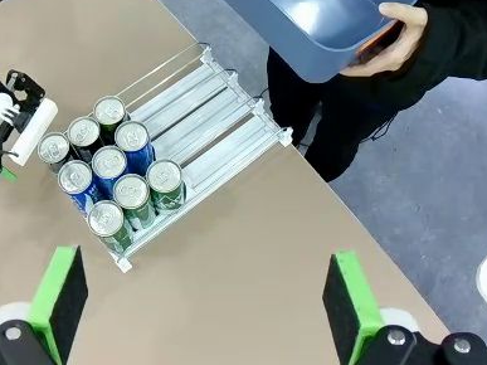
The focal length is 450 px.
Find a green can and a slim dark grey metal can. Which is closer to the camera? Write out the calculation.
Green can: at (166, 183), depth ≈ 63.9 cm
Slim dark grey metal can: at (111, 113), depth ≈ 70.4 cm
Compare the depths: 63.9 < 70.4
Answer: green can
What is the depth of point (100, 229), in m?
0.610
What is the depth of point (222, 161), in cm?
79.7
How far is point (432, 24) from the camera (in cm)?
52.9
